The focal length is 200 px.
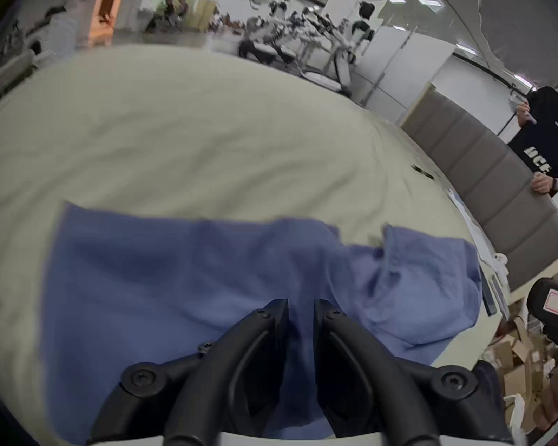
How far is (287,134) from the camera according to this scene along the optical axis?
305 millimetres

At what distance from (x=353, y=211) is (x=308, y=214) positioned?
0.074 meters

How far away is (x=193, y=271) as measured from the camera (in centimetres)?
12.0

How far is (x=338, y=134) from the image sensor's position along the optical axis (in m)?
0.404

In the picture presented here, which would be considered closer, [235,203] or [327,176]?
[235,203]

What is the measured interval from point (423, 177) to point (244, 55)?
364.9cm

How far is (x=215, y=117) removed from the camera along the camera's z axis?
0.863 feet

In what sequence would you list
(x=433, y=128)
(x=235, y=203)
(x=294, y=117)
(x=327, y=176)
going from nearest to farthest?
(x=235, y=203), (x=327, y=176), (x=294, y=117), (x=433, y=128)

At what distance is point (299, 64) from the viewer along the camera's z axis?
3.588 metres

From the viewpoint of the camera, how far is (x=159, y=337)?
3.55 inches

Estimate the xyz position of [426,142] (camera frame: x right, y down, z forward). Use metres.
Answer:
(0.786, -0.436, 0.817)

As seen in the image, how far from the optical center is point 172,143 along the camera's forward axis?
0.646ft

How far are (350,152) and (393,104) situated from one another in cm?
284.9

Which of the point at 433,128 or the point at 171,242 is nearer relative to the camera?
the point at 171,242

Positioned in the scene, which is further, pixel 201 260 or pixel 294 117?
pixel 294 117

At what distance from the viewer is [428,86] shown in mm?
766

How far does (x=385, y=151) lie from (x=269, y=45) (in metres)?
3.755

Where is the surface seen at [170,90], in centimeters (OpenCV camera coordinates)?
(-20.5, -23.4, 27.7)

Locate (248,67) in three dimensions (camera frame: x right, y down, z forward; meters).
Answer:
(-0.125, -0.555, 0.570)

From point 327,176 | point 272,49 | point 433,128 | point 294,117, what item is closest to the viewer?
point 327,176

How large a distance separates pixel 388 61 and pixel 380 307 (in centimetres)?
379.5

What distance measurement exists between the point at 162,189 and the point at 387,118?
10.290 feet

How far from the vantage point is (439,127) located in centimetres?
73.0
